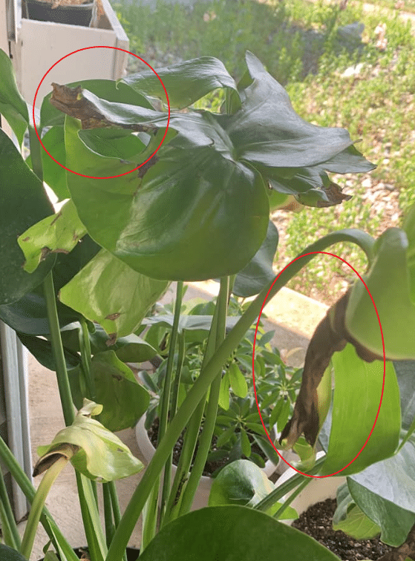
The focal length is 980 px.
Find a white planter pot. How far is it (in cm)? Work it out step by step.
Pixel: (203, 480)
Edge pixels: (136, 441), (269, 476)
Apparent size = √((269 − 136)² + (476 − 441)²) = 138 px
True size ≈ 21.1 cm
Distance = focal length × true size ÷ apparent size = 980 × 21.1 ÷ 138 = 149.8 cm
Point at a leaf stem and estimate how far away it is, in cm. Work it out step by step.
Pixel: (210, 406)
Edge pixels: (185, 513), (228, 277)
Apparent size = √((228 − 185)² + (513 − 277)²) = 240 px
True size ≈ 24.2 cm
Distance = focal length × true size ÷ apparent size = 980 × 24.2 ÷ 240 = 98.8 cm
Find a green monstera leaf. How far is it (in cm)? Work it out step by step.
Pixel: (194, 171)
Edge pixels: (72, 193), (350, 139)
Apparent size = √((350 − 72)² + (193 − 139)²) = 283 px
True size ≈ 22.6 cm
Distance = focal length × true size ÷ apparent size = 980 × 22.6 ÷ 283 = 78.3 cm
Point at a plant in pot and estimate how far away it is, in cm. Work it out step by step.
Pixel: (233, 404)
Edge pixels: (168, 306), (273, 471)
Apparent size = √((273 − 168)² + (471 − 306)²) = 196 px
True size ≈ 30.7 cm
Distance = focal length × true size ÷ apparent size = 980 × 30.7 ÷ 196 = 153.5 cm
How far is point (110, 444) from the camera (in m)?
0.86
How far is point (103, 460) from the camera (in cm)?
83.9
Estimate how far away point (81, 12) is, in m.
1.85
